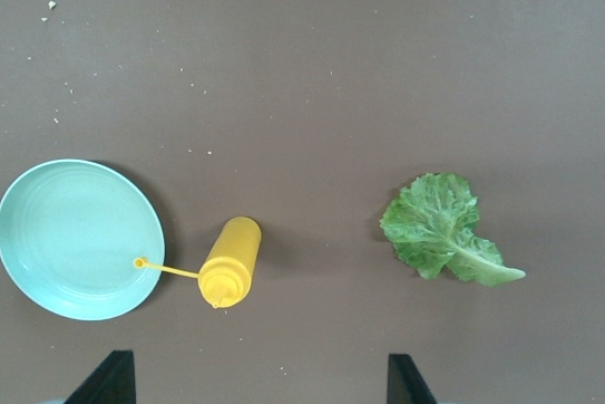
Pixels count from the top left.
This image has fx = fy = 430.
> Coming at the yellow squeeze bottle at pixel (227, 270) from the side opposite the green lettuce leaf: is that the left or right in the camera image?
left
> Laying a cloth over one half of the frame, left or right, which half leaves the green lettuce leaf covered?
right
